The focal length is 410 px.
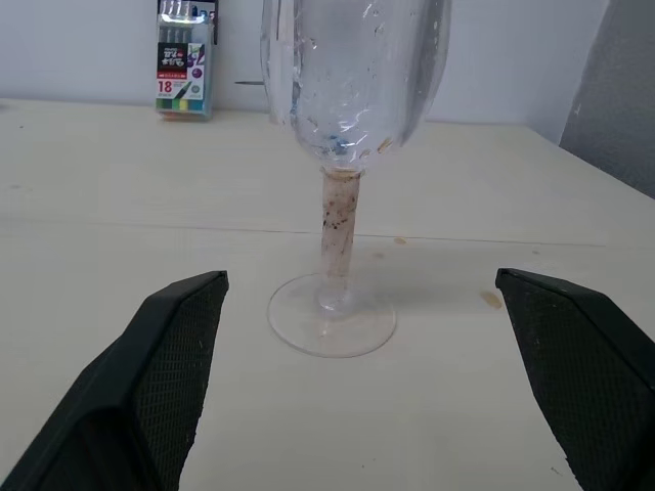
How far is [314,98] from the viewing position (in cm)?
15.3

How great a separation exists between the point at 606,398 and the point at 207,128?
54.1cm

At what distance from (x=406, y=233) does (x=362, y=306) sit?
106 mm

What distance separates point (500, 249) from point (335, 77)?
0.216m

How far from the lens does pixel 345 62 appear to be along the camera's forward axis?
14.4 centimetres

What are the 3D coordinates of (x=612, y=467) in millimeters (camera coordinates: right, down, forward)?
(47, 35, 64)

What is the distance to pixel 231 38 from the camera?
0.575m

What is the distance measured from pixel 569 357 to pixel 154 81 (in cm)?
67.1

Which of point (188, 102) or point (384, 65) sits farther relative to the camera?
point (188, 102)

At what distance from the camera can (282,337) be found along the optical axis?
207 mm

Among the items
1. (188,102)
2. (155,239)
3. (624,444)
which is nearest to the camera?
(624,444)

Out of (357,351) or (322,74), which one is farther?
(357,351)

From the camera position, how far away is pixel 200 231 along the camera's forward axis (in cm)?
30.0

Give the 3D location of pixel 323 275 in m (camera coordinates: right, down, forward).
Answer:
(0.002, 0.016, 0.220)

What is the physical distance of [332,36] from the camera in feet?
0.455

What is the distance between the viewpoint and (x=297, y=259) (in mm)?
274

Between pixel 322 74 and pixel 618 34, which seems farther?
pixel 618 34

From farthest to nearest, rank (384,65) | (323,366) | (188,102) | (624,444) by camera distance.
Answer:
1. (188,102)
2. (323,366)
3. (384,65)
4. (624,444)

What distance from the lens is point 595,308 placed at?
0.240 ft

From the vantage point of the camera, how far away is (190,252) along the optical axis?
275 millimetres

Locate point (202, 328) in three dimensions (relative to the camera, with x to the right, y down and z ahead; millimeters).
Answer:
(-24, 17, 82)

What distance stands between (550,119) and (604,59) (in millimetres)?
104
